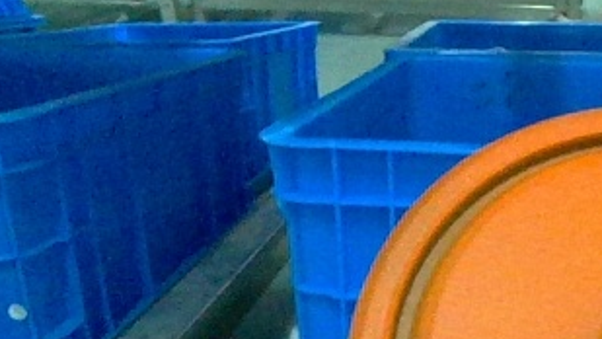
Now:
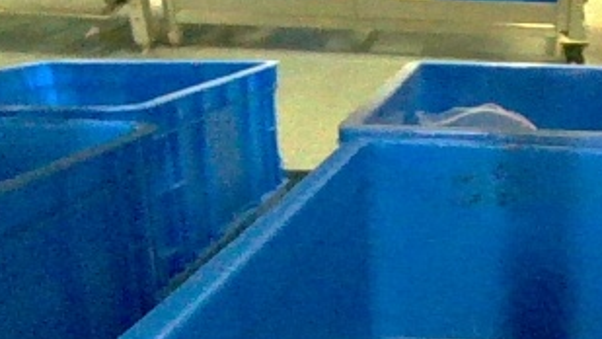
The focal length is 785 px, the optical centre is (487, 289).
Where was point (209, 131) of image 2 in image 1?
[270, 70]
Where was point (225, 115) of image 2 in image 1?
[281, 59]
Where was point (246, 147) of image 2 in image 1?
[296, 88]
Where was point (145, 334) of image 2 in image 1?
[305, 112]
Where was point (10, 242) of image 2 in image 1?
[168, 112]
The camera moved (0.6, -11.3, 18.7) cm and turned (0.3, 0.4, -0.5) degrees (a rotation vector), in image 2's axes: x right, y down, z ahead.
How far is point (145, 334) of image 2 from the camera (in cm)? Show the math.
Match in image 1: (305, 112)
Lens distortion: small
Corrected for the turn = (305, 112) rotated by (-0.3, -0.4, 0.5) degrees = (301, 114)
Disparity in y = 114 − 334 = -220 px
Pixels from centre = 114 − 289 = -175 px
Depth = (focal length × move down − pixels from centre × move ahead) ÷ disparity = (785 × (-11.3) − (-175) × 18.7) ÷ (-220) = (-8870.5 − (-3272.5)) ÷ (-220) = -5598 ÷ (-220) = 25.4 cm
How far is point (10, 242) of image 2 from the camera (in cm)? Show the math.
Match in image 1: (168, 112)
Lens distortion: small
Corrected for the turn = (168, 112) rotated by (-0.3, -0.4, 0.5) degrees = (164, 113)
Disparity in x = 164 − 10 = 154 px
Pixels from centre = 164 − 487 = -323 px
Depth = (focal length × move right − pixels from centre × move ahead) ÷ disparity = (785 × 0.6 − (-323) × 18.7) ÷ 154 = (471 − (-6040.1)) ÷ 154 = 6511.1 ÷ 154 = 42.3 cm
